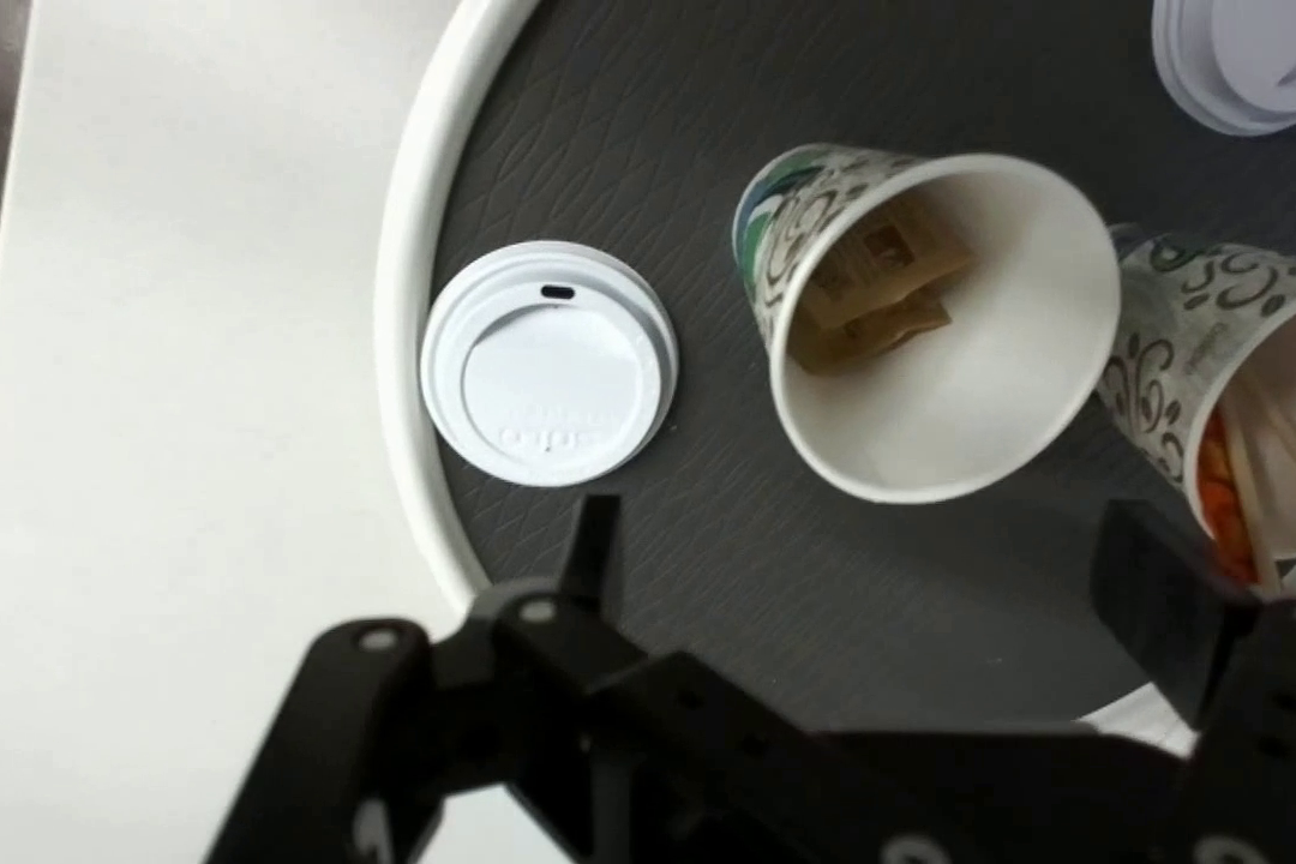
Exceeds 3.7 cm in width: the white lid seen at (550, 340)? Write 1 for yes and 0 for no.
1

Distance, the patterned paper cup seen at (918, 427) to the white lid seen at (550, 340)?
around 12.8 cm

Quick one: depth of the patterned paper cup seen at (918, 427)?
around 25.3 cm

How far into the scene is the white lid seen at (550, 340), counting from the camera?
around 30.2 cm

